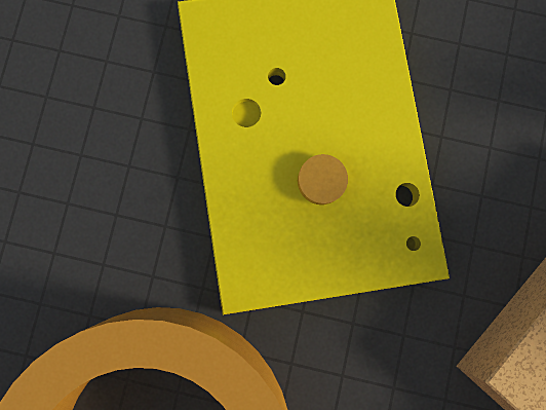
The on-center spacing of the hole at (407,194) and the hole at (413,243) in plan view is 2.0 cm.
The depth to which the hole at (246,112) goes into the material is 0.5 cm.
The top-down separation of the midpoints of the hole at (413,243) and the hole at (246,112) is 8.7 cm.
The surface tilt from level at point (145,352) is 0 degrees.
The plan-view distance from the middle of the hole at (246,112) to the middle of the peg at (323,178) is 4.2 cm.
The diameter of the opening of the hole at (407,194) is 1.0 cm.
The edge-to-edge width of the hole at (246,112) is 1.2 cm.
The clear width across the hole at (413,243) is 0.6 cm.
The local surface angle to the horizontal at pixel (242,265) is 0 degrees.
